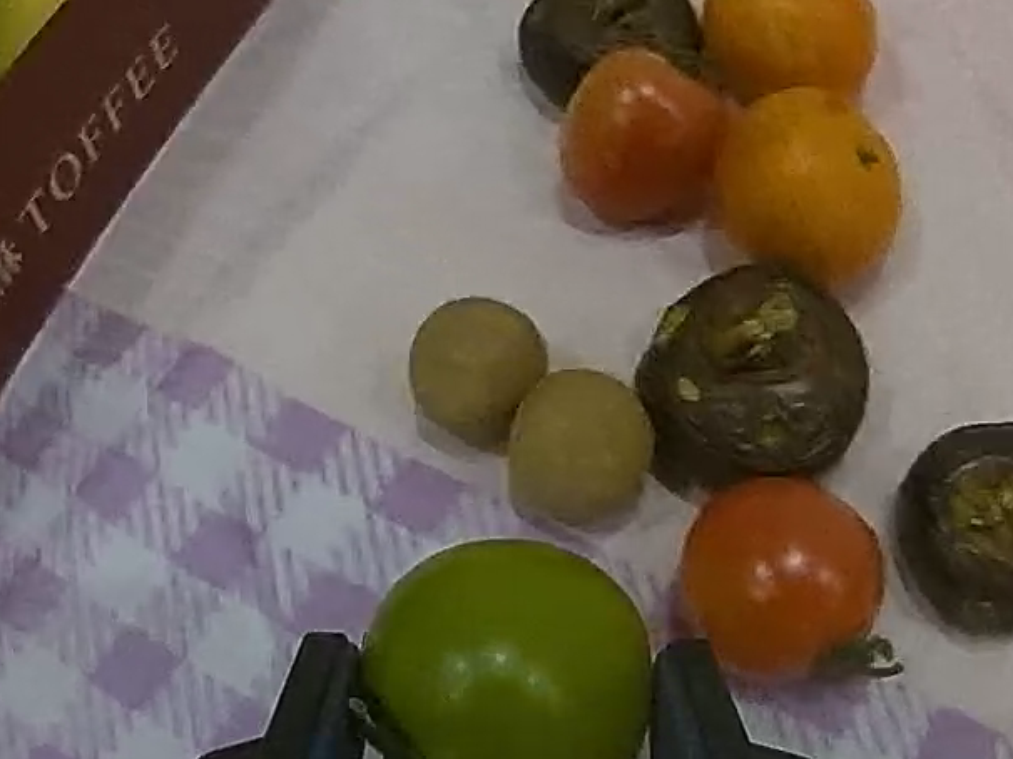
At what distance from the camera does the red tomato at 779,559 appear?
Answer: 5.6 inches
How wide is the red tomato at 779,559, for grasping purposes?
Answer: 1.2 inches
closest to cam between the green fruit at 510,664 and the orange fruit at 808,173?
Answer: the green fruit
